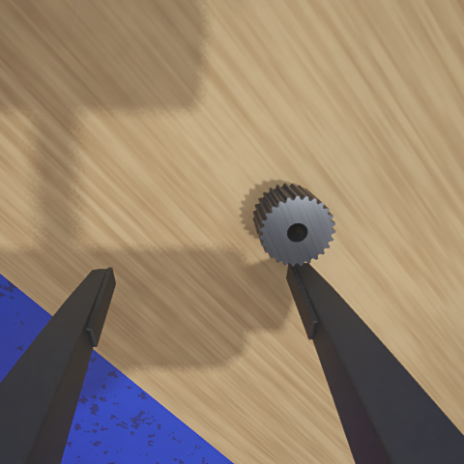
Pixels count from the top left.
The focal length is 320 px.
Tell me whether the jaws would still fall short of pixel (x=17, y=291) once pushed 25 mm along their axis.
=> No
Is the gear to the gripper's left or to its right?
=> right
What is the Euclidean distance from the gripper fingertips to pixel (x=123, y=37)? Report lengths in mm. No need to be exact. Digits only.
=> 91
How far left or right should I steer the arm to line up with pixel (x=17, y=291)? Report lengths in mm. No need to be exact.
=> 87 to the left
